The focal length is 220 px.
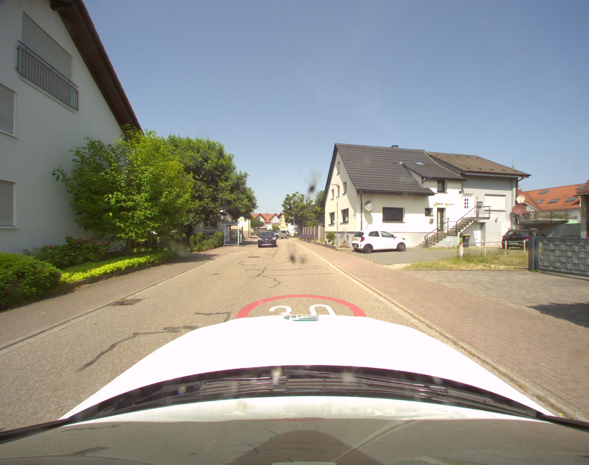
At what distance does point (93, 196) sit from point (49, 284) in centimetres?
466

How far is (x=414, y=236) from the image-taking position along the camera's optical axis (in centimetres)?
1791

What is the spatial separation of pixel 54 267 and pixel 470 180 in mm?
25213

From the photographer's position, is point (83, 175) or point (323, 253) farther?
point (323, 253)

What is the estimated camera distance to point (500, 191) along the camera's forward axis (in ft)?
63.6

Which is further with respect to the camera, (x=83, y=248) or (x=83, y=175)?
(x=83, y=175)

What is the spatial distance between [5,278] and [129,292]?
2.05 metres

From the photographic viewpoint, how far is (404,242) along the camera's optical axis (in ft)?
47.9

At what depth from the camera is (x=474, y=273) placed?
7.70 meters

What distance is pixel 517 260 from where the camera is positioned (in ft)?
35.8

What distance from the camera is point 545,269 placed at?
7972 mm

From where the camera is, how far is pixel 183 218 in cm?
1047

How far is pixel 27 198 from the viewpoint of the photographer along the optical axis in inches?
277

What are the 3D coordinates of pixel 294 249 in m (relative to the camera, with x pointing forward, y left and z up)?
(17.72, 0.33, -1.49)

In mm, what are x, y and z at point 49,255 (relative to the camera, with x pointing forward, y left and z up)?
(6796, 7685, -724)

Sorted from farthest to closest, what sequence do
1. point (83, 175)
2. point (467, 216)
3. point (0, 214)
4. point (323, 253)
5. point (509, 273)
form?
point (467, 216), point (323, 253), point (83, 175), point (509, 273), point (0, 214)

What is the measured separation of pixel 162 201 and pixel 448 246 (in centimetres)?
1925

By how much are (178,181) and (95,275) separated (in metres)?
5.34

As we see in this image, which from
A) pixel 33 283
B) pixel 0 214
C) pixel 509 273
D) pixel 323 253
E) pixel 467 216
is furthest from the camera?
pixel 467 216

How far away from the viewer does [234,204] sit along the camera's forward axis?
77.4 feet

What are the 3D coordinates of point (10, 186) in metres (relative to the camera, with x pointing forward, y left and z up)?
(6.60, 8.64, 1.32)

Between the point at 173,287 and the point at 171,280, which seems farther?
the point at 171,280

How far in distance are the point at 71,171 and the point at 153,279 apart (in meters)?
6.01
